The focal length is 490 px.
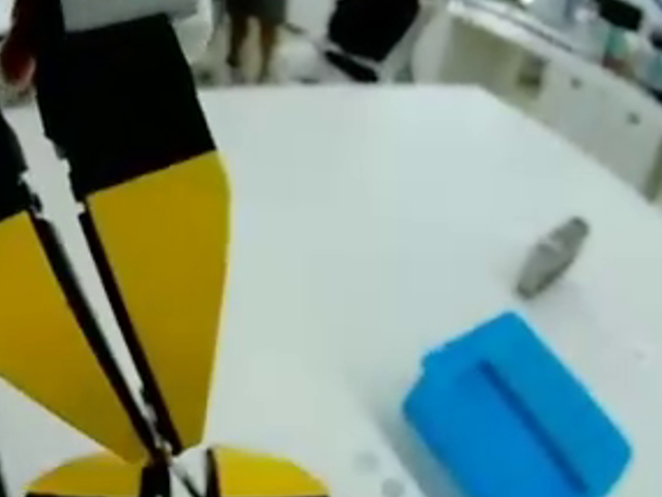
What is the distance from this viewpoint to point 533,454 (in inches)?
13.85

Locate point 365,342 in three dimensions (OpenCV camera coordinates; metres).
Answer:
(0.031, 0.076, 0.402)

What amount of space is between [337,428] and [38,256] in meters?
0.301

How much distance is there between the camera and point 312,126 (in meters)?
0.714

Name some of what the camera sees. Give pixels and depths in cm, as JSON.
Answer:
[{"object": "table", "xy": [400, 240], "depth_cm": 53.6}]

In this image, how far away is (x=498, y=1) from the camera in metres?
4.511

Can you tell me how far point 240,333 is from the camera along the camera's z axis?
370mm

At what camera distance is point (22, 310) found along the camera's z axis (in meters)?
0.058

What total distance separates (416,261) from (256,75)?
7.636 feet

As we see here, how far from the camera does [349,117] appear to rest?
78.0cm

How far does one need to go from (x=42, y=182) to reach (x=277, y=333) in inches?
11.42

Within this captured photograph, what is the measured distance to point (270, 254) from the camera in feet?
1.491

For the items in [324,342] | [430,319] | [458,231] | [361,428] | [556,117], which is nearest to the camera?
[361,428]

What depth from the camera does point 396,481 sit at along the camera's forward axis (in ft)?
1.010

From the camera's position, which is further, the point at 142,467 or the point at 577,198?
the point at 577,198

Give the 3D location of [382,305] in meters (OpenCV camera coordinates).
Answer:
(0.047, 0.051, 0.443)

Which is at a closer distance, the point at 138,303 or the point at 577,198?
the point at 138,303

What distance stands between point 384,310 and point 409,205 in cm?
20.1
